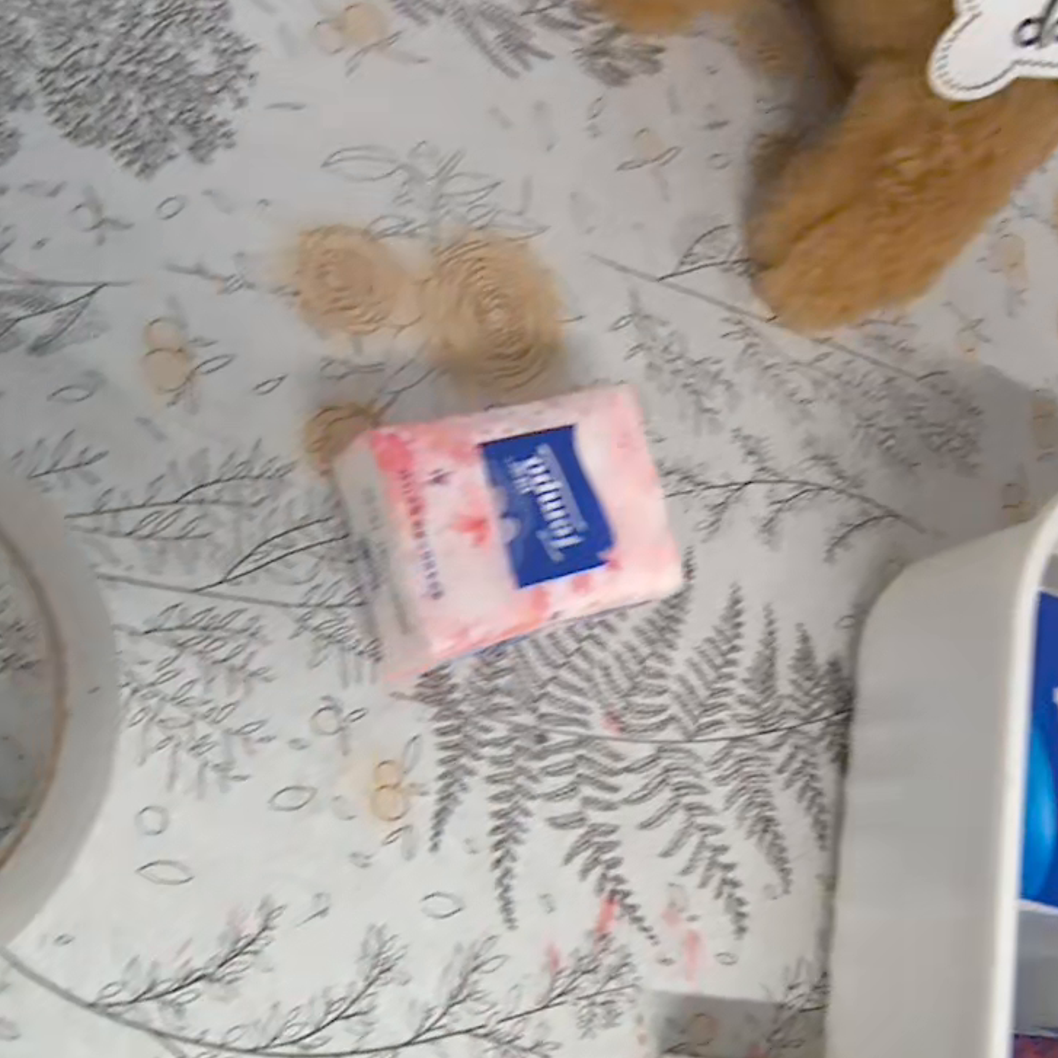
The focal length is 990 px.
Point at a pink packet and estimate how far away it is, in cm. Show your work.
Position in the image: (511, 515)
Edge pixels: (480, 412), (536, 628)
Apparent span = √((536 − 480)² + (628 − 412)²) = 223 px
Real span ≈ 4.8 cm
Depth = focal length × real span / apparent span = 990 × 4.8 / 223 = 21.3 cm
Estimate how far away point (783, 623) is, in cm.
29.0
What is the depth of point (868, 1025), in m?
0.254
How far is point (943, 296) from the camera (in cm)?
33.0
